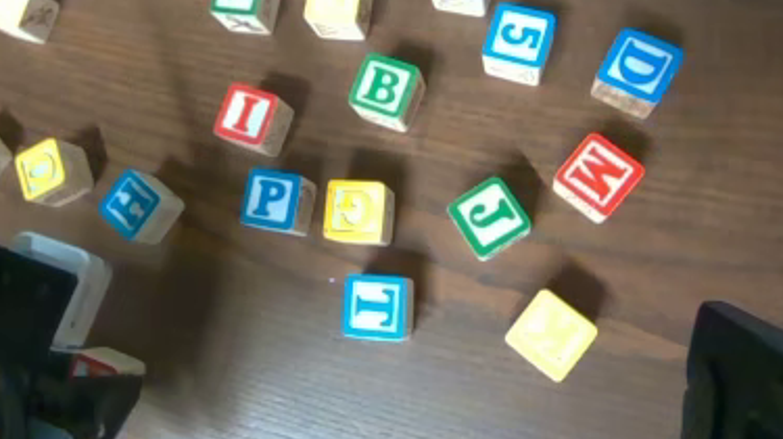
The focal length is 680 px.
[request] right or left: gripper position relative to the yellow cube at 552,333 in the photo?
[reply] Left.
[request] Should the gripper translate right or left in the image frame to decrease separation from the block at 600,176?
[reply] Right.
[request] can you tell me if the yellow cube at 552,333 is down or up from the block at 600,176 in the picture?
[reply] Down.
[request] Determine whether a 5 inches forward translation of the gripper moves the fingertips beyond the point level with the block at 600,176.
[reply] No.
